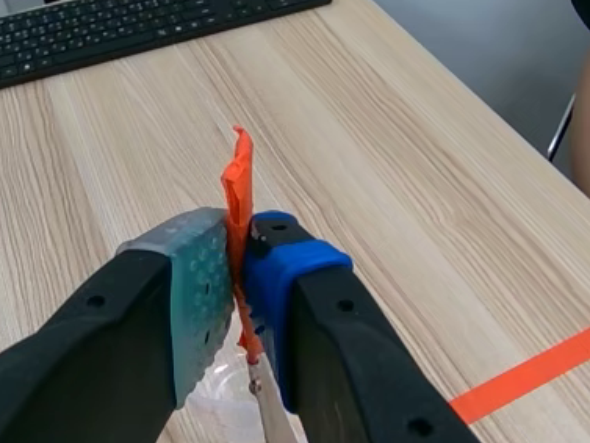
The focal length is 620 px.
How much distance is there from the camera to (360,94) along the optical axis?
0.654 metres

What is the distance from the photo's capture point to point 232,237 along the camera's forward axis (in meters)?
0.127

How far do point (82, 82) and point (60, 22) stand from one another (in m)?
0.102

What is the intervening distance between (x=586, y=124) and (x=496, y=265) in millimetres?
273

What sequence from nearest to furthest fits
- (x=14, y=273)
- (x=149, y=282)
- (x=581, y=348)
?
(x=149, y=282) < (x=581, y=348) < (x=14, y=273)

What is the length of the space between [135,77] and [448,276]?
0.407 metres

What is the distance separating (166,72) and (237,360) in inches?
14.50

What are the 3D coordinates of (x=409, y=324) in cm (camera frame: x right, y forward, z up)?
(8.8, 47.5, -8.0)

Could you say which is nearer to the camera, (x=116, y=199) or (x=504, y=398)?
(x=504, y=398)

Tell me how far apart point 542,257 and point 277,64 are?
354 mm

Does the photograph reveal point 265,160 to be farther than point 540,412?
Yes

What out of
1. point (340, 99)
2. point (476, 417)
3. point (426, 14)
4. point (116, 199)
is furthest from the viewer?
point (426, 14)

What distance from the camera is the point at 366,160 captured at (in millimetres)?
590

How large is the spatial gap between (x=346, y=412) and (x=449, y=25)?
0.916 metres

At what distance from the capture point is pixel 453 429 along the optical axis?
0.216 ft

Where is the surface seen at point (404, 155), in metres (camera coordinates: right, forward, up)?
(0.106, 0.594, 0.064)

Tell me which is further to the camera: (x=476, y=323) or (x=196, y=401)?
(x=476, y=323)

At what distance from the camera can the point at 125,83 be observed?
0.674m

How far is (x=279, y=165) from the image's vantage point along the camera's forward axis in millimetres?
590

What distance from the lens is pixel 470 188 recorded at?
1.850 ft

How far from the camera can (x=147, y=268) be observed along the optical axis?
0.321ft

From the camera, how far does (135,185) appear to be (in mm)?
577

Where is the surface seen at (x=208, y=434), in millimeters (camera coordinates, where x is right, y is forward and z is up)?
(-60, 423, -147)
